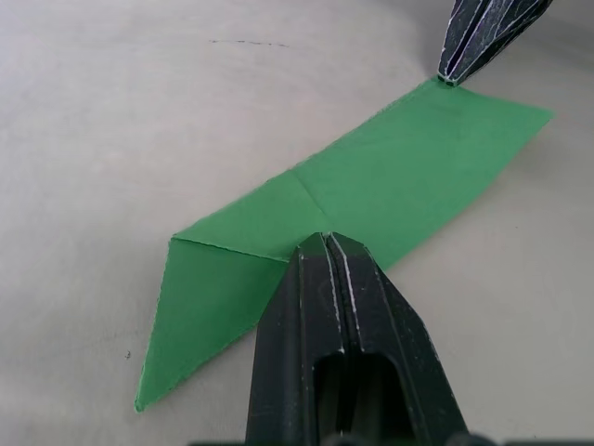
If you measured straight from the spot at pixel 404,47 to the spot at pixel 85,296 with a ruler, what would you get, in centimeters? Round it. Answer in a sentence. The actual distance between the spot at pixel 404,47 and the spot at pixel 85,296 is close to 15 cm.
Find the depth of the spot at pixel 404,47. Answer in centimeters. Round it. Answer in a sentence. The distance between the lens and the spot at pixel 404,47 is 15 cm.
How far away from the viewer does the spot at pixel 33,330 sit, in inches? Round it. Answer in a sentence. The range from the camera to the spot at pixel 33,330 is 4 in.
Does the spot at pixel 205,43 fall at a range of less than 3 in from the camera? nope
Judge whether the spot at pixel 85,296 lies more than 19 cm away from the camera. nope
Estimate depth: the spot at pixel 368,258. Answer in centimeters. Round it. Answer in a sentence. The camera sees the spot at pixel 368,258 at a depth of 7 cm.
